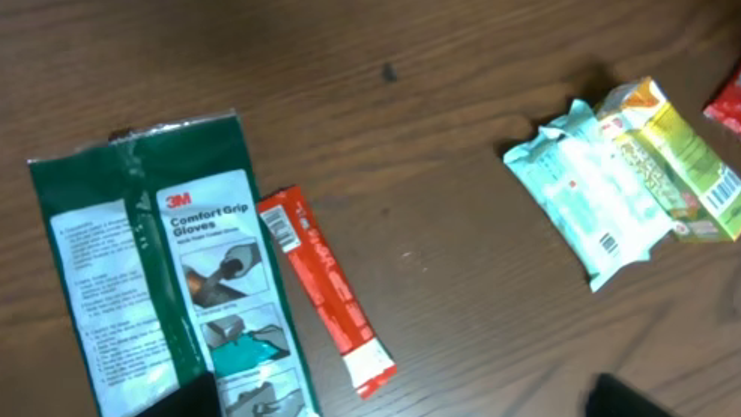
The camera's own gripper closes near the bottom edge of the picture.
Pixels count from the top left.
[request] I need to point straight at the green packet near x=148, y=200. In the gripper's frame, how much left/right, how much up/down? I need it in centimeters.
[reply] left: 17.0 cm, down: 5.6 cm
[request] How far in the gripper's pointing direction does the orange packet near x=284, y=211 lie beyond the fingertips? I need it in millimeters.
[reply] 245 mm
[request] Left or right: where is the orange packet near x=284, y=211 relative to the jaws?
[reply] left
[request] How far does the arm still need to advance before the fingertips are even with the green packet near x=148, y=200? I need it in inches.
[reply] 9.1 in
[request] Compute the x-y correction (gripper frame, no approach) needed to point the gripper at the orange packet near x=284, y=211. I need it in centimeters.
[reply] left: 8.2 cm, down: 7.1 cm
